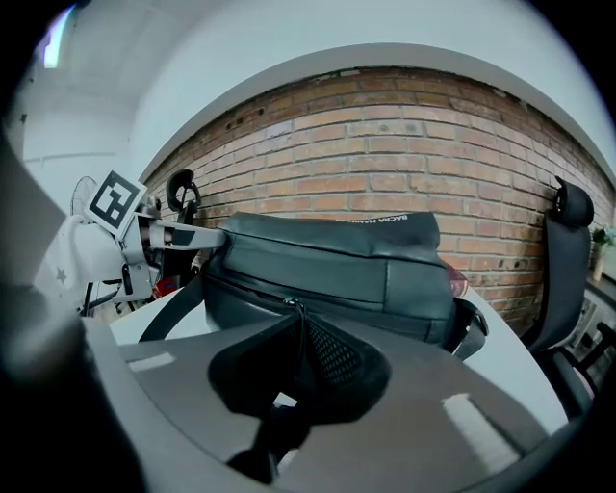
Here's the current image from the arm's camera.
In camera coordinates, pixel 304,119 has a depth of 41.2 centimeters.
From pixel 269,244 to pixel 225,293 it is 8.2 centimeters.
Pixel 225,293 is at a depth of 15.9 centimeters.
